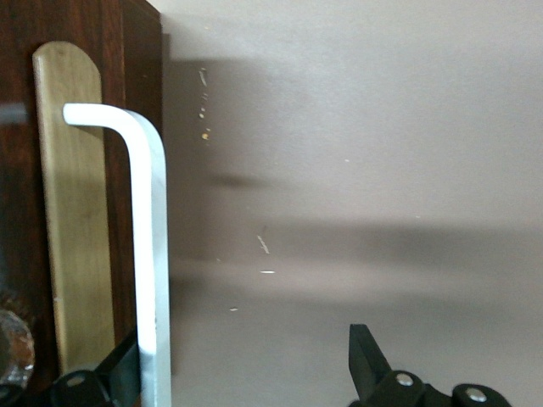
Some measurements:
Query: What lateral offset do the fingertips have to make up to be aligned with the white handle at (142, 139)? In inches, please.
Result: left: 1.4 in
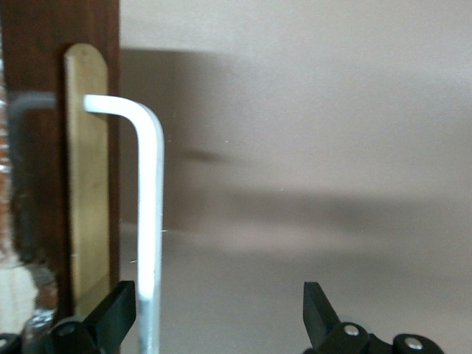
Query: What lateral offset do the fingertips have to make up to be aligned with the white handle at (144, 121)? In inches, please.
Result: left: 1.2 in
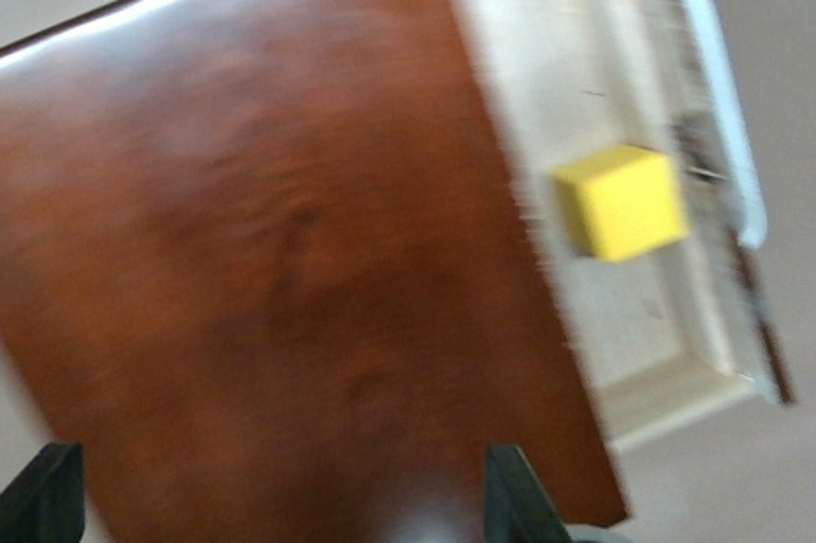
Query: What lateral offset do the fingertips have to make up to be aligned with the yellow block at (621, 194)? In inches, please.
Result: right: 6.8 in
